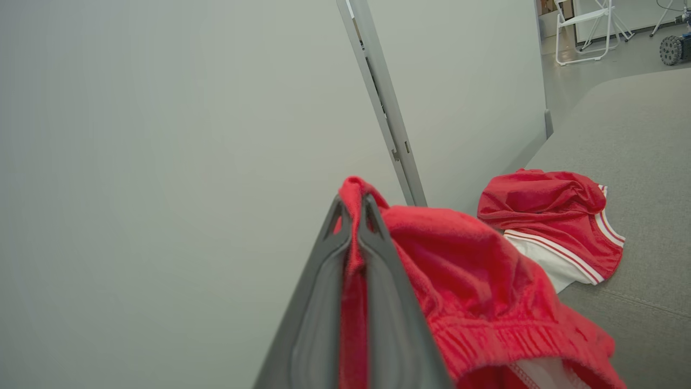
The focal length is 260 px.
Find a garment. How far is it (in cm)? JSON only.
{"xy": [538, 204], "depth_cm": 46.7}
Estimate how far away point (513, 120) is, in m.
1.039
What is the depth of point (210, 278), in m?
0.524
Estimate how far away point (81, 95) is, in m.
0.362
